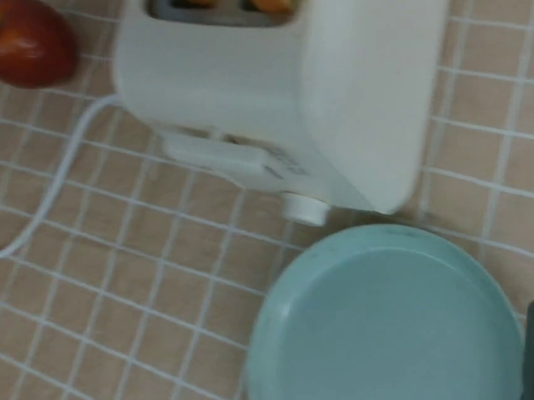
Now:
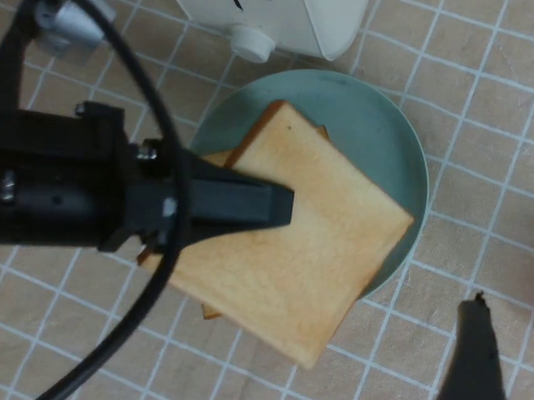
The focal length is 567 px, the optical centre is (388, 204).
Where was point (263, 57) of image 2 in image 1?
[316, 222]
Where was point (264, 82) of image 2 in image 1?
[324, 243]
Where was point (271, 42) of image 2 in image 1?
[322, 206]
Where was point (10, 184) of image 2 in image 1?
moved
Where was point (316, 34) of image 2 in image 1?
[363, 195]
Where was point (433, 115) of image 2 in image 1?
[518, 261]
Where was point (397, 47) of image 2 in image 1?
[467, 183]
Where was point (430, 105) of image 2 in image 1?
[514, 249]
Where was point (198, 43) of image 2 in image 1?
[256, 202]
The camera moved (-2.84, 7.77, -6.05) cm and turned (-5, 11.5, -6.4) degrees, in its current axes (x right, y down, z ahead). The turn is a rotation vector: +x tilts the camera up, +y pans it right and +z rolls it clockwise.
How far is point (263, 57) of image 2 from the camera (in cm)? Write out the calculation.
In image 1: (316, 222)
Lens distortion: small
With the camera's turn undone = (316, 222) rotated by (5, -11.5, 6.4) degrees = (197, 157)
Disparity in y = 157 - 57 = 100 px
Pixels from centre = 157 - 204 = -47 px
Depth = (focal length × move down - pixels from centre × move ahead) / disparity = (567 × 7.77 - (-47) × (-6.05)) / 100 = (4405.59 - 284.35) / 100 = 4121.24 / 100 = 41.2 cm
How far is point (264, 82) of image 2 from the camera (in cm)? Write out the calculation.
In image 1: (324, 243)
Lens distortion: small
With the camera's turn undone = (324, 243) rotated by (5, -11.5, 6.4) degrees = (203, 180)
Disparity in y = 180 - 82 = 98 px
Pixels from centre = 180 - 204 = -24 px
Depth = (focal length × move down - pixels from centre × move ahead) / disparity = (567 × 7.77 - (-24) × (-6.05)) / 98 = (4405.59 - 145.2) / 98 = 4260.39 / 98 = 43.5 cm
